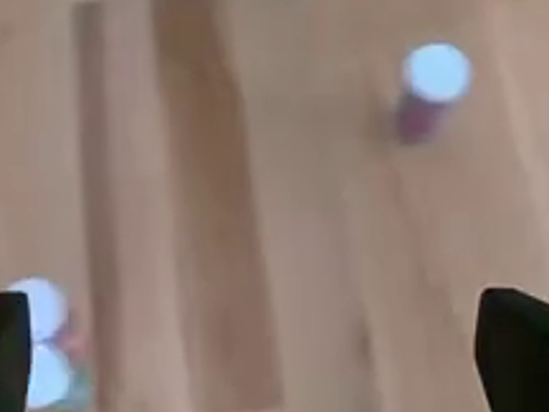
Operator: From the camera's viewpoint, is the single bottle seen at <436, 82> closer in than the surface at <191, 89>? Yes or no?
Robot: Yes
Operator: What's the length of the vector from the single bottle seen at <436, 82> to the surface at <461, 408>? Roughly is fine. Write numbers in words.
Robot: Six inches
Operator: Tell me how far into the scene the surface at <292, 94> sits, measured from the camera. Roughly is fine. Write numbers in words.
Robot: Seventeen inches
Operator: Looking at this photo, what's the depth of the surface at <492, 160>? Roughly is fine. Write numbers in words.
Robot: Sixteen inches
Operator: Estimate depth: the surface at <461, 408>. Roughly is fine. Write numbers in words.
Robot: Fifteen inches
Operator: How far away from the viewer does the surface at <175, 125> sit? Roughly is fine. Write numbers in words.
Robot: Seventeen inches
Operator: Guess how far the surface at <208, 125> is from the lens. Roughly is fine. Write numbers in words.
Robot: Seventeen inches
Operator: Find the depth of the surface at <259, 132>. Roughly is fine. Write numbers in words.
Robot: Seventeen inches
